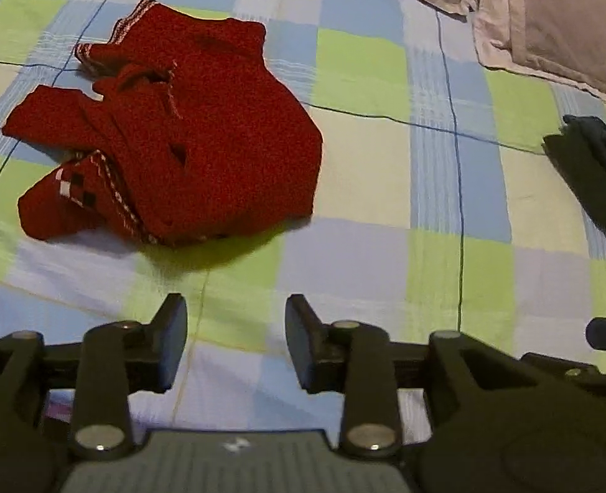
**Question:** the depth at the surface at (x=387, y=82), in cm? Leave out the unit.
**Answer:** 64.8

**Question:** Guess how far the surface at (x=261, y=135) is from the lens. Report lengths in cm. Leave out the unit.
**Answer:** 50.4

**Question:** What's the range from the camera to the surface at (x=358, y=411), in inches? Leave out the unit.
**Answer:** 3.0

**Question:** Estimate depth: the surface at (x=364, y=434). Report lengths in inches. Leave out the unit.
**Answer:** 2.7

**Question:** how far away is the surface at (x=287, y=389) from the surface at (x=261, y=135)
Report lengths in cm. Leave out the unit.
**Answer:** 26.5

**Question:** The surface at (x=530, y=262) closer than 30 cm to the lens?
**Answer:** no

